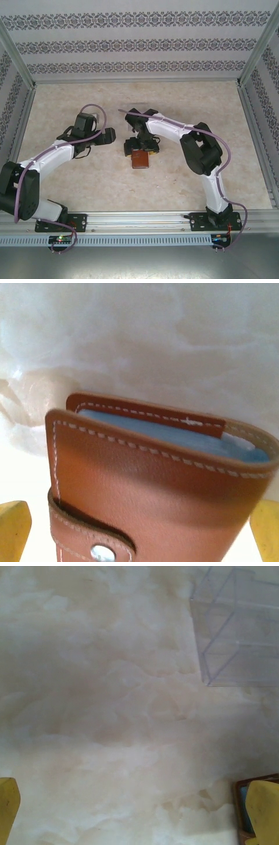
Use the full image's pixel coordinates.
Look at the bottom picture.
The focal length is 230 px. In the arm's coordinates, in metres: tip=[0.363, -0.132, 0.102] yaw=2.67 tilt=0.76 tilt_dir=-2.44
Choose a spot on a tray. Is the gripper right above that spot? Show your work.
Tray: at (250, 630)
Where the gripper would land: (92, 777)
Offset right in the picture ≈ 0.170 m
Offset up in the picture ≈ 0.158 m
Picture right, in the arm's axes = (cos(yaw), sin(yaw)) = (cos(2.67), sin(2.67)) = (-0.891, 0.454)
Picture up, in the arm's axes = (-sin(yaw), cos(yaw)) = (-0.454, -0.891)
Move = offset right * picture right + offset up * picture up = 0.170 * (-0.891, 0.454) + 0.158 * (-0.454, -0.891) = (-0.223, -0.064) m
Goal = tip + move = (0.363, -0.132) + (-0.223, -0.064) = (0.140, -0.196) m
Distance to move = sqrt((-0.223)^2 + (-0.064)^2) = 0.232 m
Lined up (within 0.02 m)? 0.232 >= 0.02, so no
